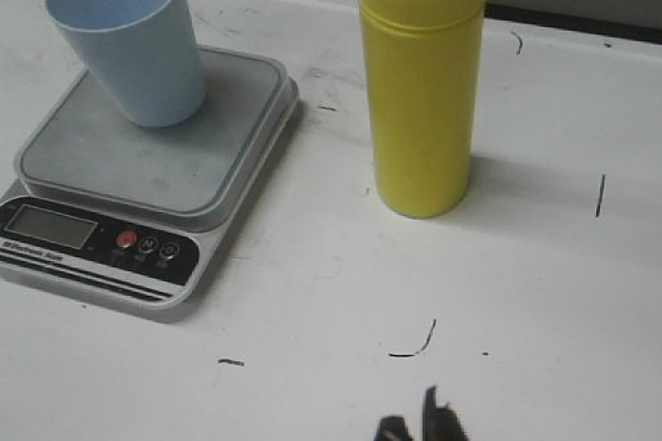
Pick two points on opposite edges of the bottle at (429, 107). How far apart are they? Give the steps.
Actual size ≈ 5.8 cm
Edges: (370, 107), (473, 107)
Size in the image = 473 - 370 = 103 px
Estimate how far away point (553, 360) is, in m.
0.370
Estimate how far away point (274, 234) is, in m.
0.417
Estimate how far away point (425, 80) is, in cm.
32.5
